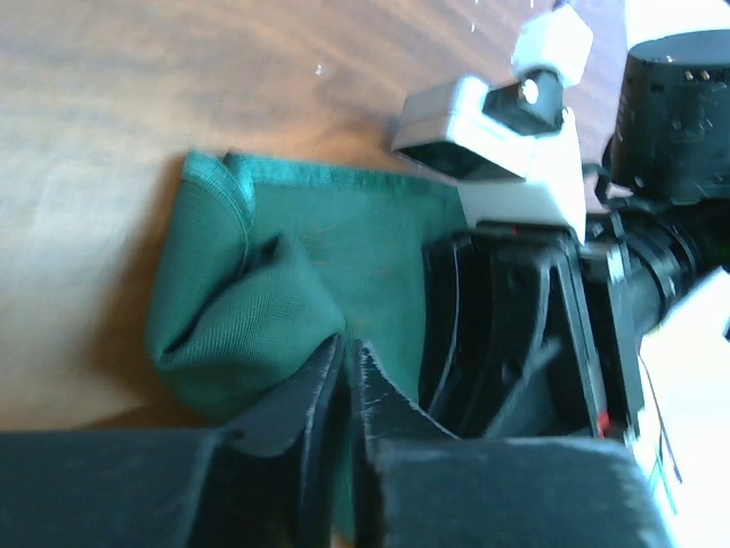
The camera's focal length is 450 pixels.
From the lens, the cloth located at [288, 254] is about 13 centimetres away.
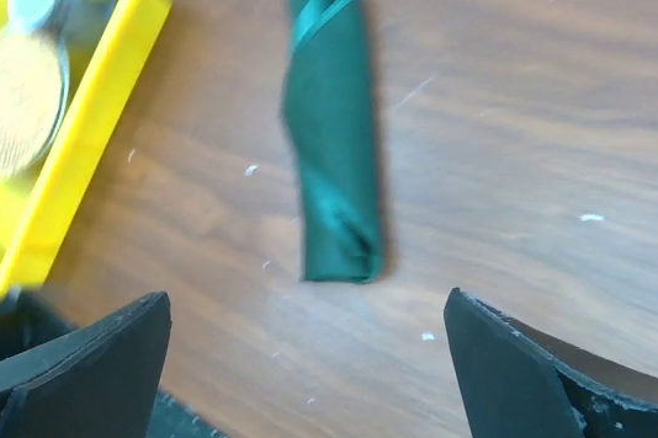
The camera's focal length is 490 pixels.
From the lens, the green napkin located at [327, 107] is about 38 centimetres away.
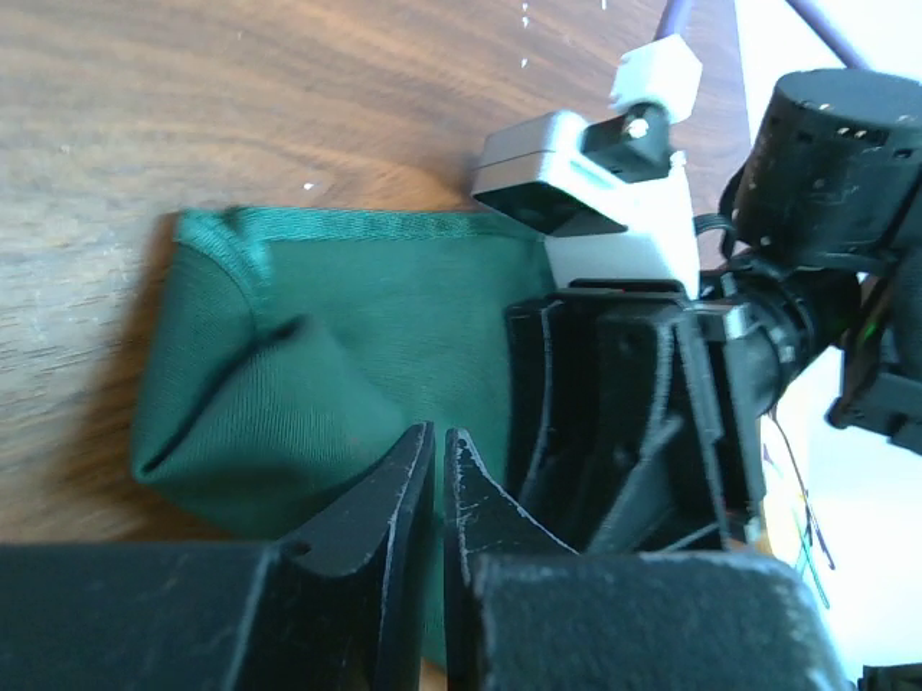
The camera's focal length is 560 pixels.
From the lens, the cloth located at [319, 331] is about 13 centimetres away.
